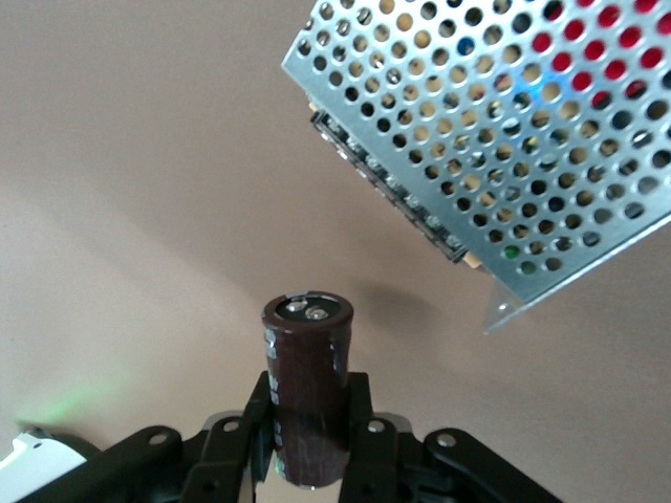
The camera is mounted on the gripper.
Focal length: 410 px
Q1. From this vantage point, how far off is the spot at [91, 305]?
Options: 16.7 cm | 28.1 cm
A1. 28.1 cm

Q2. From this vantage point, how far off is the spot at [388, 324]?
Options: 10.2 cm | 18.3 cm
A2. 18.3 cm

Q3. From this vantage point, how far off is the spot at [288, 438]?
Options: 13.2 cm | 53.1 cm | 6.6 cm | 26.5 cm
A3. 13.2 cm

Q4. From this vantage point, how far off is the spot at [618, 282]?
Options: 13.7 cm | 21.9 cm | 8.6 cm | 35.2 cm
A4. 13.7 cm

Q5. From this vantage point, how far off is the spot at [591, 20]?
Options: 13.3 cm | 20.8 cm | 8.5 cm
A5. 8.5 cm

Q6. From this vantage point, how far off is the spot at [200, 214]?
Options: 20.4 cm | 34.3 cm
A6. 20.4 cm

